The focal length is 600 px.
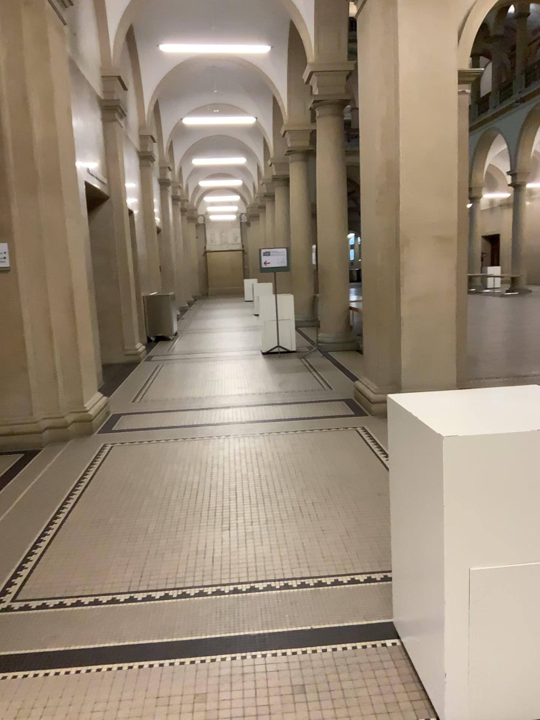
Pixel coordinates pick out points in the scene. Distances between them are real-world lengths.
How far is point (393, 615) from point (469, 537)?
740 millimetres

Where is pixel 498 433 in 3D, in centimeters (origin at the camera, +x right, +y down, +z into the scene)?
(67, 22, 179)

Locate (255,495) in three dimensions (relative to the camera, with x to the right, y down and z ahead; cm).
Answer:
(-10, 91, 398)

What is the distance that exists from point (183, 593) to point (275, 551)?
58 cm

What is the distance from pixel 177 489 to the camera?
4.14 metres

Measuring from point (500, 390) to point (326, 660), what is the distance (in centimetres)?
123

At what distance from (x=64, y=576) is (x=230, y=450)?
2072 millimetres

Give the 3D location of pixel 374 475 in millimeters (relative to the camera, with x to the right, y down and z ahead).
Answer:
(736, 839, 4297)

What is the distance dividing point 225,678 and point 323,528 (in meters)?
1.32

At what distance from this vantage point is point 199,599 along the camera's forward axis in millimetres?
2768

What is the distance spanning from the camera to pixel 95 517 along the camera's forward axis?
3736 millimetres

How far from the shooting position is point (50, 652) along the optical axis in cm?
243

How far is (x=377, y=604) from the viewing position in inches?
105

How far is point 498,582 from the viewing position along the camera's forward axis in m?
1.85

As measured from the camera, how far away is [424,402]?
2176 mm

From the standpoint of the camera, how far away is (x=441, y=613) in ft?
6.13

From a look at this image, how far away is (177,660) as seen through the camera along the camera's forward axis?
2.34 meters
